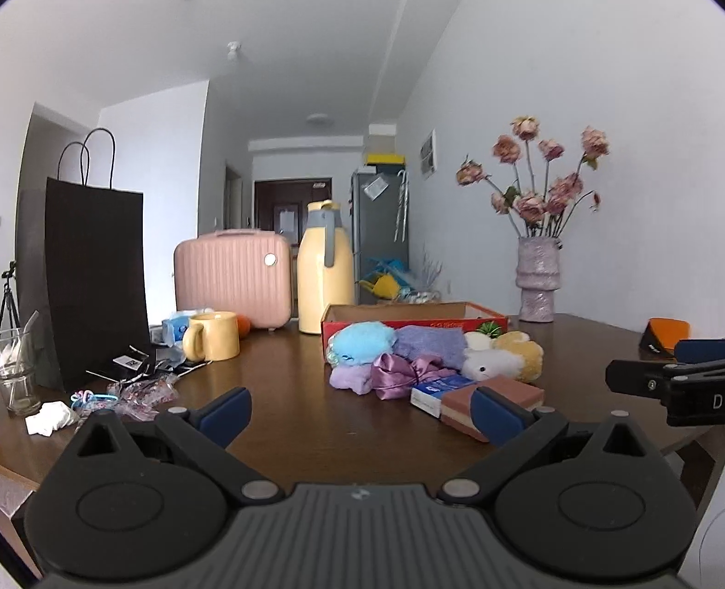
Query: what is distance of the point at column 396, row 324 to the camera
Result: Approx. 566 mm
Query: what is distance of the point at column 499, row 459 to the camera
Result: Approx. 66 mm
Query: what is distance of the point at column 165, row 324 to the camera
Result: Approx. 637 mm
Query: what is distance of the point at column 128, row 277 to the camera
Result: Approx. 538 mm
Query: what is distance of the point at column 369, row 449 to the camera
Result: Approx. 300 mm
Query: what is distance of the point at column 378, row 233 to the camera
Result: Approx. 3454 mm
